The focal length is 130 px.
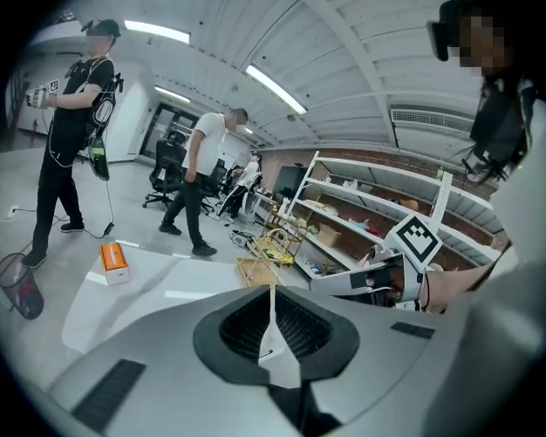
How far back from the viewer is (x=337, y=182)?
2.36 metres

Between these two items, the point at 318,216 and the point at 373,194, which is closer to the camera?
the point at 373,194

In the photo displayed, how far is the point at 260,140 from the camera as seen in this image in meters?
4.87

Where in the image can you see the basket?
(267,255)

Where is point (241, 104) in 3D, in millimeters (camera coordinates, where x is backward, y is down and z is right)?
(-2998, -3246, -895)

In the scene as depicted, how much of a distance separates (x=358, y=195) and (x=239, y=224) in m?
2.26

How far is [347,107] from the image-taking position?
1.72 m

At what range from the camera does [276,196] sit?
3.21m

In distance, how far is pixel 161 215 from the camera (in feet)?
5.17

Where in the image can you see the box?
(116, 262)

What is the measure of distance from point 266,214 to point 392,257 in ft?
12.23

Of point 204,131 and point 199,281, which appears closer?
point 199,281

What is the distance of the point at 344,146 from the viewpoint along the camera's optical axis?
7.790ft

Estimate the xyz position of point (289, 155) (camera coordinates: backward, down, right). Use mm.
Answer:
(-3890, -1973, 506)

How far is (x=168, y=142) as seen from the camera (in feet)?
4.42

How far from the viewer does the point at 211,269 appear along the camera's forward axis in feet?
2.08

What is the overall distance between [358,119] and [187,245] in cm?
336.4

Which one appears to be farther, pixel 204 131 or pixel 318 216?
pixel 318 216

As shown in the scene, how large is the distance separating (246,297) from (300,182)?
2726mm
